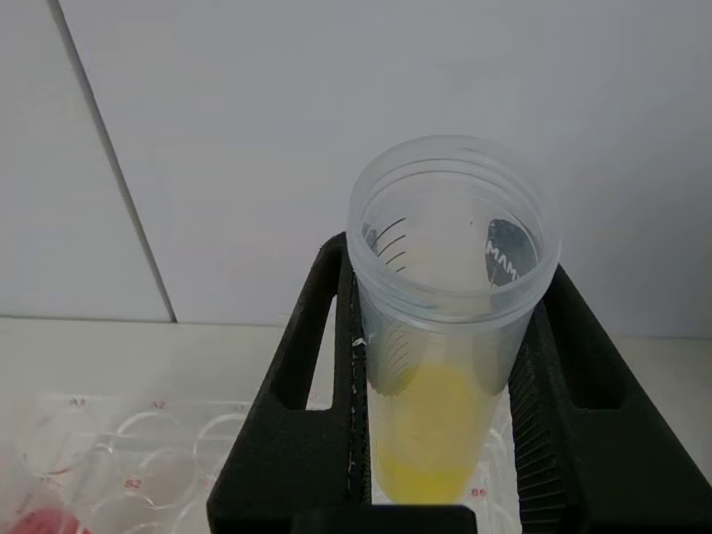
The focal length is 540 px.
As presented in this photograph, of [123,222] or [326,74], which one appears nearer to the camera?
[326,74]

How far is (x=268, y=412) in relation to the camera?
0.082 m

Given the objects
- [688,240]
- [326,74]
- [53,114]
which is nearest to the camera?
[326,74]

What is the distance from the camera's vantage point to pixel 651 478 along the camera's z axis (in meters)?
0.069

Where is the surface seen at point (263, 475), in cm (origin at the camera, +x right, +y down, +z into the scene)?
(-1.2, 2.8, 7.3)

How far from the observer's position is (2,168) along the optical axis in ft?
0.930

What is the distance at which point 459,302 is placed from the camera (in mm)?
86

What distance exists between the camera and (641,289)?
33.8 centimetres

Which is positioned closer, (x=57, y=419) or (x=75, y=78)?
(x=75, y=78)

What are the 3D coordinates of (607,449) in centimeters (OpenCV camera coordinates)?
(3.5, 2.5, 7.3)

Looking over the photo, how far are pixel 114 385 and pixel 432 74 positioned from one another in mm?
263

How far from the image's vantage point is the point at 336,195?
288 millimetres

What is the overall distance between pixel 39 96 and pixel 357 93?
0.144m

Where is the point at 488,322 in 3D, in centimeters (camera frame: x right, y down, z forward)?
(2.2, 0.9, 8.9)

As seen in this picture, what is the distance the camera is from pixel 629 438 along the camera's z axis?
74 mm

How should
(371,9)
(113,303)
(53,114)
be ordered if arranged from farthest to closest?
(113,303)
(53,114)
(371,9)

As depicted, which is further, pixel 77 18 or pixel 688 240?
pixel 688 240

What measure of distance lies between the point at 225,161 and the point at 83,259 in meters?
0.124

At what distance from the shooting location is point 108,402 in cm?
33.2

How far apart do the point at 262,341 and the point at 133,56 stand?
19.3 cm

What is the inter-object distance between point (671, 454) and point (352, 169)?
221mm

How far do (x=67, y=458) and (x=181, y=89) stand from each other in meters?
0.215

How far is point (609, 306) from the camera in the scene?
1.148 feet
